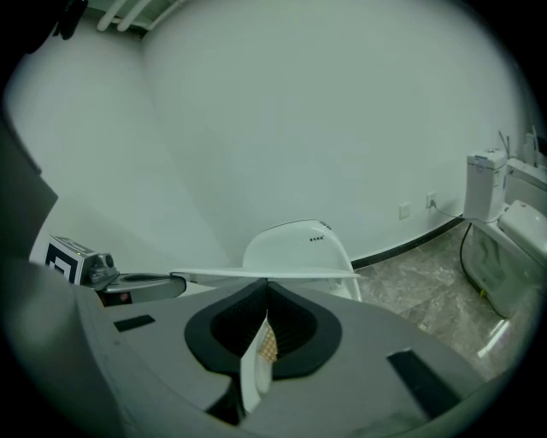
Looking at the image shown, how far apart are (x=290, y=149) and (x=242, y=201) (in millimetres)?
382

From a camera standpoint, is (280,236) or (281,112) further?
(281,112)

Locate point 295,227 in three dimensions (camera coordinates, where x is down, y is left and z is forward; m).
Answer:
(0.033, -0.076, 0.419)

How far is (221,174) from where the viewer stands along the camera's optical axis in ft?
2.237

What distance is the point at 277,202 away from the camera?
68.7 centimetres

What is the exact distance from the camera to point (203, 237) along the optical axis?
0.801 meters

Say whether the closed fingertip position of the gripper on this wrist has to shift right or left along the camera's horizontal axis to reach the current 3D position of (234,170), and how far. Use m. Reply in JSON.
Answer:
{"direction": "left", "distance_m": 0.198}

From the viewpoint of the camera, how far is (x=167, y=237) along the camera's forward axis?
0.566m

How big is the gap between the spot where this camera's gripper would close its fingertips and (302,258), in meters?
0.340

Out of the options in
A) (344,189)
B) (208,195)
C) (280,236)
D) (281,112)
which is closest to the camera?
(280,236)

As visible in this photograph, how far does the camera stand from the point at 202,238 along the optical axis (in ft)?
2.599

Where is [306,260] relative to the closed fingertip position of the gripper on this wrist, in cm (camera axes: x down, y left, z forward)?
(9.0, -12.1, 30.6)

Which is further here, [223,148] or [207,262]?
[207,262]

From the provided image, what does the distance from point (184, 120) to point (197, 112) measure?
0.105 meters

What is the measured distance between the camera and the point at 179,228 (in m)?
0.651

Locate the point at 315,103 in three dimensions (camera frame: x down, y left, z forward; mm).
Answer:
(-519, -197, 453)

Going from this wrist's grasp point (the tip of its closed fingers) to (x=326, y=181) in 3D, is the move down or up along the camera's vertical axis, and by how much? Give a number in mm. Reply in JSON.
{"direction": "up", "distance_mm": 232}

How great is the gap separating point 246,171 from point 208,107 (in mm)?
436

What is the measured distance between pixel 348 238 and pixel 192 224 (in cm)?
96.3

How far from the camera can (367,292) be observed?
595mm

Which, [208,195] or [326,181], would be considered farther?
[208,195]

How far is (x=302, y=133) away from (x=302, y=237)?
0.473 meters

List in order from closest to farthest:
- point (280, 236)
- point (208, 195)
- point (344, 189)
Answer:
point (280, 236), point (344, 189), point (208, 195)

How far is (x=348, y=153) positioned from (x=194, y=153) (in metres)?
0.840

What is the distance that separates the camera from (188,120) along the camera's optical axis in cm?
56.9

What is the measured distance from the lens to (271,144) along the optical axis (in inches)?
22.50

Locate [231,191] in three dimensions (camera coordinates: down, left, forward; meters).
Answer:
(-0.155, 0.237, 0.711)
